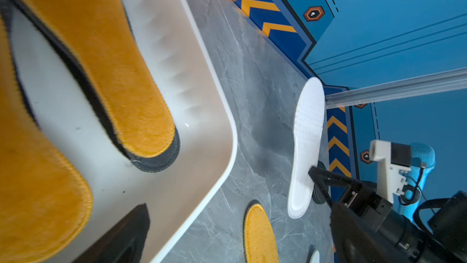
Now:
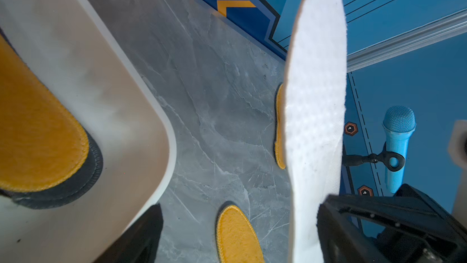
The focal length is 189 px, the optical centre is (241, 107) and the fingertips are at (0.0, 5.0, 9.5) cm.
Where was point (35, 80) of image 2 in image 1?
[150, 78]
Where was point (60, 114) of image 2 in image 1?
[162, 104]
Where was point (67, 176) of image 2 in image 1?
[162, 151]
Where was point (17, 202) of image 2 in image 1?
[133, 163]
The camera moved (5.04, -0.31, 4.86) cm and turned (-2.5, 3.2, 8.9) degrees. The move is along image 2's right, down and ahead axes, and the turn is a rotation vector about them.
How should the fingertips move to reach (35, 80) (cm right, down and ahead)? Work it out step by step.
In image 1: (150, 78)
Lens distortion: small
Without the rotation = (150, 78) rotated by (2.5, -3.2, -8.9) degrees = (132, 84)
Disparity in x = 132 - 35 = 97 px
Pixels from centre = 132 - 241 = -109 px
Depth = (focal length · move right - pixels from centre · move ahead) / disparity = (189 · 5.04 - (-109) · 4.86) / 97 = (952.56 - (-529.74)) / 97 = 1482.3 / 97 = 15.3 cm
Right of the camera ≈ -16.7 cm
Down from the camera ≈ -2.0 cm
Offset = (right, down, depth) - fingertips = (-16.7, -2.0, 15.3) - (0.0, 5.0, 9.5) = (-16.7, -7.0, 5.8) cm
Between the fingers? no
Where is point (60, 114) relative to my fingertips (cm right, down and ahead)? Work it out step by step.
In image 1: (162, 104)
Lens distortion: small
Without the rotation = (162, 104) rotated by (2.5, -3.2, -8.9) degrees = (149, 109)
Disparity in x = 149 - 60 = 89 px
Pixels from centre = 149 - 241 = -92 px
Depth = (focal length · move right - pixels from centre · move ahead) / disparity = (189 · 5.04 - (-92) · 4.86) / 89 = (952.56 - (-447.12)) / 89 = 1399.68 / 89 = 15.7 cm
Right of the camera = (x - centre x) · depth / focal length = (60 - 241) · 15.7 / 189 = -15.0 cm
Down from the camera = (y - centre y) · depth / focal length = (114 - 107) · 15.7 / 189 = 0.6 cm
Offset = (right, down, depth) - fingertips = (-15.0, 0.6, 15.7) - (0.0, 5.0, 9.5) = (-15.0, -4.4, 6.2) cm
Between the fingers? no
